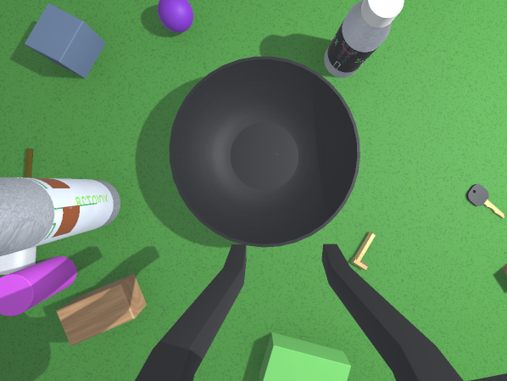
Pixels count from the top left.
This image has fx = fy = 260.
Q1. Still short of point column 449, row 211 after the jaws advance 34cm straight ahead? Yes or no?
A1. no

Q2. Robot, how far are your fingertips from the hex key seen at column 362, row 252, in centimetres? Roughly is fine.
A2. about 19cm

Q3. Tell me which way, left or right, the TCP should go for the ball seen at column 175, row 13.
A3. left

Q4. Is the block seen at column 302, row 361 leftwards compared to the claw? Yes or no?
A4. no

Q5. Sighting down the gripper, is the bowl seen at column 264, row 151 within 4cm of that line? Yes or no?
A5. yes

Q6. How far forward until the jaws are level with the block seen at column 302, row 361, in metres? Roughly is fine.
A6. about 0.06m

